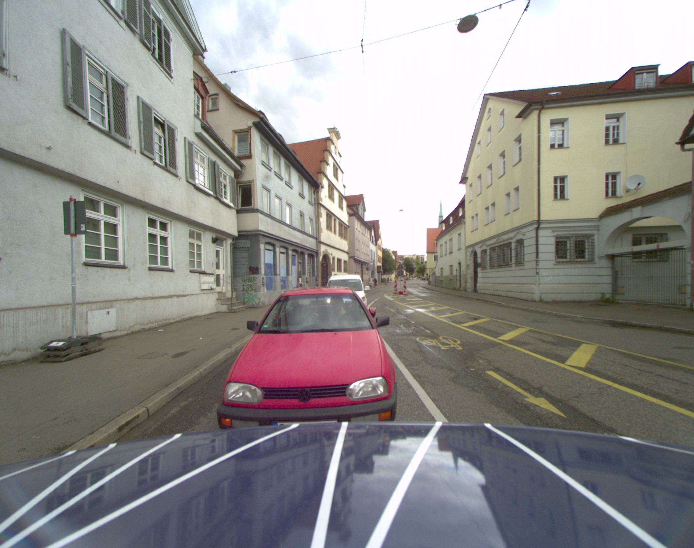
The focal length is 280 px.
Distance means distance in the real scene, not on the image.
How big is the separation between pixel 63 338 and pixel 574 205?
21.1m

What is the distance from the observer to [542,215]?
15455 mm

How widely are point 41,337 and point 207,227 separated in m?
6.55

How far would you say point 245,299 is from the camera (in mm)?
14258

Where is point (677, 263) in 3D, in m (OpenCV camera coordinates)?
(17.43, -0.53, 14.80)

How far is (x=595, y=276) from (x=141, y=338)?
20740 mm

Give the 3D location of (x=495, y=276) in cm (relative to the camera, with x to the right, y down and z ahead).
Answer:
(1114, 22, 2092)

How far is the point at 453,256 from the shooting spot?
32815 millimetres

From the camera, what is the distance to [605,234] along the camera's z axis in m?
15.0

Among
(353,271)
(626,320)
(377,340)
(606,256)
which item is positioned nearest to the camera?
(377,340)

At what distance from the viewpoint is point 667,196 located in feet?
38.8

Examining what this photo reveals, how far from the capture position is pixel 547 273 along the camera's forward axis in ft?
51.2

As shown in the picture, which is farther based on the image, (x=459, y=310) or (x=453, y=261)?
(x=453, y=261)

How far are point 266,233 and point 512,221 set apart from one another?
50.4 ft

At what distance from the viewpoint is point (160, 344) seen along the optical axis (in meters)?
6.73

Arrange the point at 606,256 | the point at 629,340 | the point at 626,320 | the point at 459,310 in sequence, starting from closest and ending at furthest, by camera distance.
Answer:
the point at 629,340 → the point at 626,320 → the point at 459,310 → the point at 606,256

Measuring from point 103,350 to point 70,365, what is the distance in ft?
4.45

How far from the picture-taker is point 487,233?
22096 mm

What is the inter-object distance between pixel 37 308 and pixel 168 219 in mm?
4530

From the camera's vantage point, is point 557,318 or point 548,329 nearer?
point 548,329

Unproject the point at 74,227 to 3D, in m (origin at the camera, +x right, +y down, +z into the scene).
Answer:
(-5.07, -0.86, 5.16)

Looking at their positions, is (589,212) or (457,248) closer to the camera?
(589,212)

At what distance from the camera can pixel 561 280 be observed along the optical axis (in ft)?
50.7
